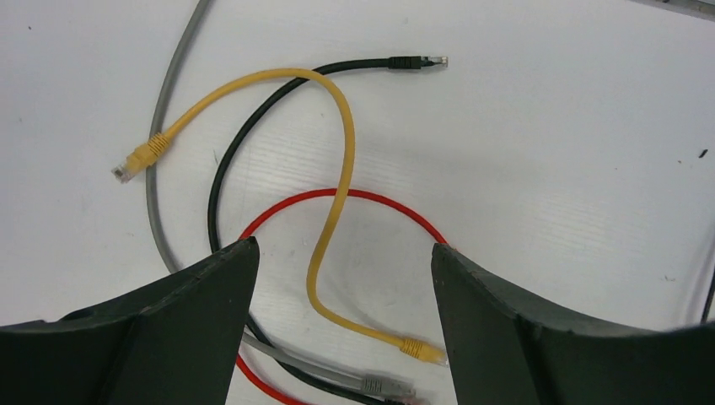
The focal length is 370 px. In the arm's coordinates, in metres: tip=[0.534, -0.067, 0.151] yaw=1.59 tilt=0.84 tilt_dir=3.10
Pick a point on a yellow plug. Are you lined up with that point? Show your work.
Yellow plug: pixel (150, 151)
Going straight down, the gripper lands at: (340, 220)
Error right in the image ≈ -0.139 m
Error up in the image ≈ 0.052 m
Image right, in the arm's axes = (cos(yaw), sin(yaw)) = (cos(1.59), sin(1.59)) = (-0.019, 1.000)
Image up, in the arm's axes = (-sin(yaw), cos(yaw)) = (-1.000, -0.019)
Move = error right * image right + error up * image up = -0.139 * (-0.019, 1.000) + 0.052 * (-1.000, -0.019) = (-0.049, -0.140) m
Goal = tip + move = (0.534, -0.067) + (-0.049, -0.140) = (0.485, -0.207) m
Distance to move = sqrt((-0.049)^2 + (-0.140)^2) = 0.148 m
Lined up (within 0.02 m)? 0.148 >= 0.02, so no
